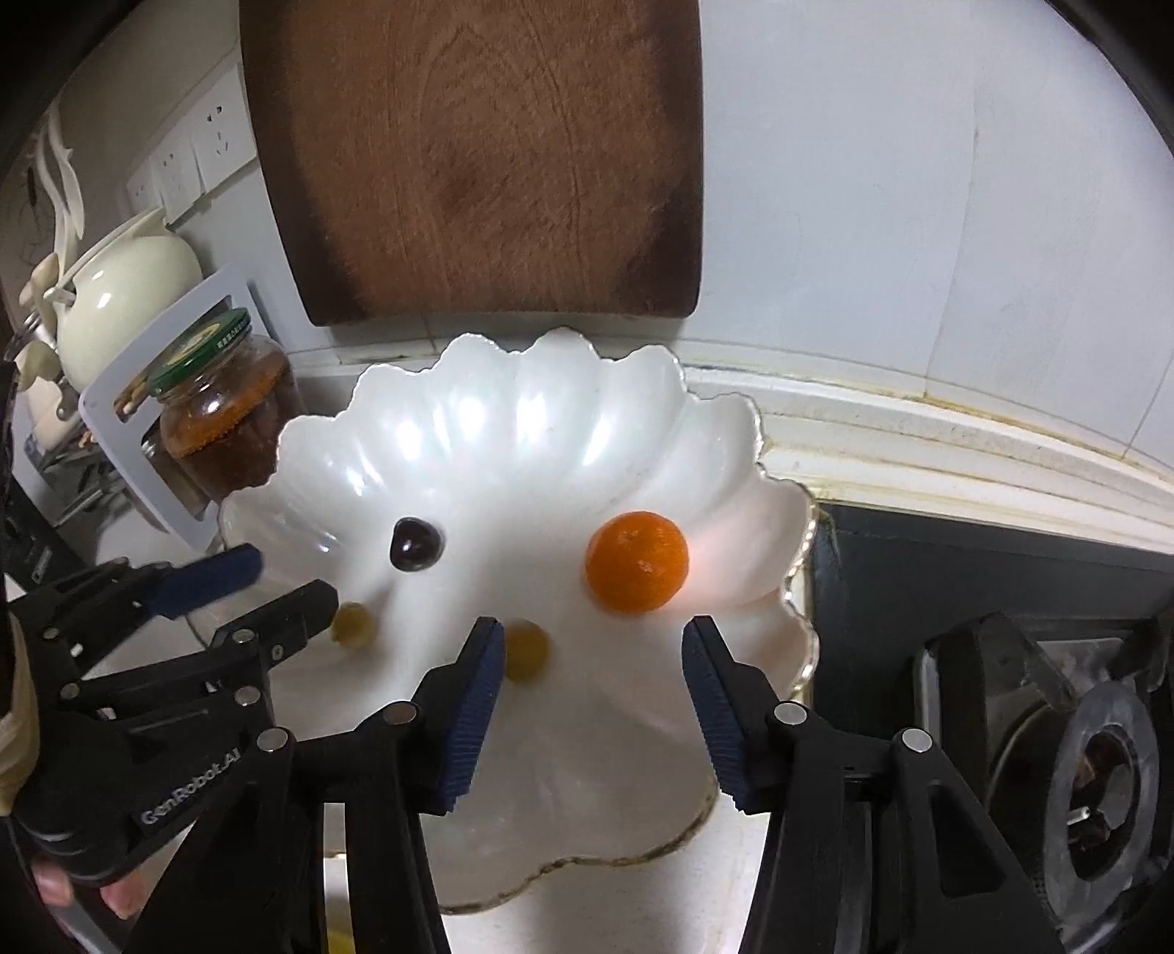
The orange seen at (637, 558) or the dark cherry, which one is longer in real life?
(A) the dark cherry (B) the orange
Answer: B
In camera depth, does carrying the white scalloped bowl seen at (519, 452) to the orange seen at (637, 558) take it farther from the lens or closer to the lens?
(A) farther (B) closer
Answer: B
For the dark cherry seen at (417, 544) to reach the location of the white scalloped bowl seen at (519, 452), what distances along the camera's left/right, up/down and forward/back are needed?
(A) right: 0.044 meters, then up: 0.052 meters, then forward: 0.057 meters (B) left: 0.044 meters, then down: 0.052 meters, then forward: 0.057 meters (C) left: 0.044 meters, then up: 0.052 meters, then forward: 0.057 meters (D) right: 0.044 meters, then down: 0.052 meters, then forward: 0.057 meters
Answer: A
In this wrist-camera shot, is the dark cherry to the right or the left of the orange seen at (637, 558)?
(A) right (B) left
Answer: B
